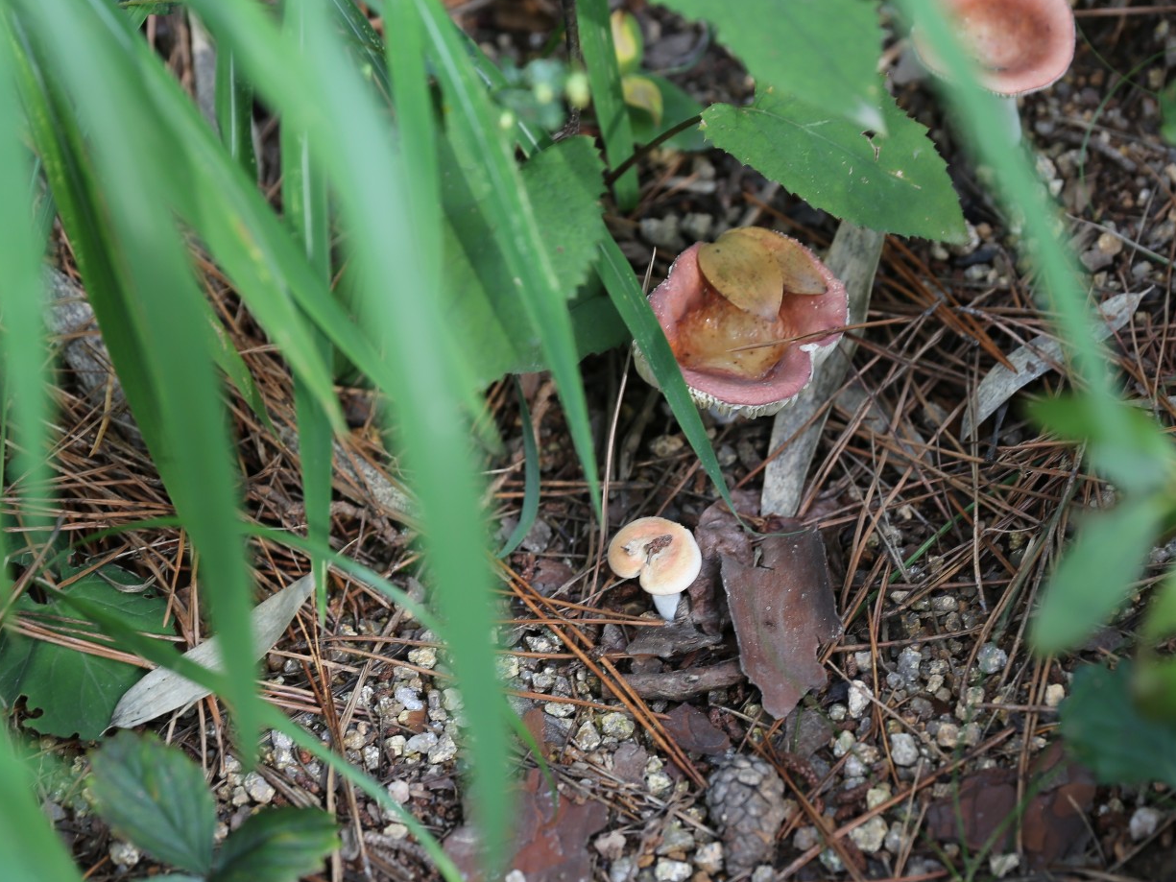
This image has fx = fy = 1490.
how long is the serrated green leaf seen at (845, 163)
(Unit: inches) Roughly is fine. 3
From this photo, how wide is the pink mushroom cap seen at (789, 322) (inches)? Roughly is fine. 2
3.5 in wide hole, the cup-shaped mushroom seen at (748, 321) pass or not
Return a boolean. True
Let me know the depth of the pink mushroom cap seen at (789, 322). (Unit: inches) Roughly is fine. 20
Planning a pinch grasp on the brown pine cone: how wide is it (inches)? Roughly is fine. 1
